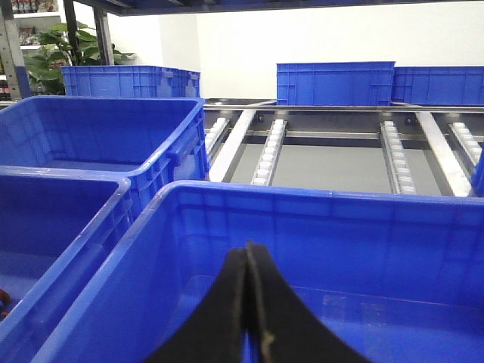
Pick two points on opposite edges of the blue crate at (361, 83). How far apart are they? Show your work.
Physical span ≈ 42.6 cm
Edges: (277, 83), (392, 83)
Apparent span = 392 - 277 = 115 px
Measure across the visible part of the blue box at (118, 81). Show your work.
Physical span ≈ 50.4 cm
Edges: (64, 81), (178, 81)
Apparent span = 178 - 64 = 114 px
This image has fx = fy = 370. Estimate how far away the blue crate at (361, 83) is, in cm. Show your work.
Distance from the camera = focal length · physical span / apparent span = 370 · 42.6 / 115 = 137.1 cm
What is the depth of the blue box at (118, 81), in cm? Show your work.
Distance from the camera = focal length · physical span / apparent span = 370 · 50.4 / 114 = 163.6 cm
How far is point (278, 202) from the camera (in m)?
0.461
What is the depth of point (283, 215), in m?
0.469
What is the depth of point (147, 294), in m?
0.431
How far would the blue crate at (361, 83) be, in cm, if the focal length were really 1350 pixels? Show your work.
Distance from the camera = focal length · physical span / apparent span = 1350 · 42.6 / 115 = 500.1 cm
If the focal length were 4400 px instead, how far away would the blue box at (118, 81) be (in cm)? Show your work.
Distance from the camera = focal length · physical span / apparent span = 4400 · 50.4 / 114 = 1945.3 cm
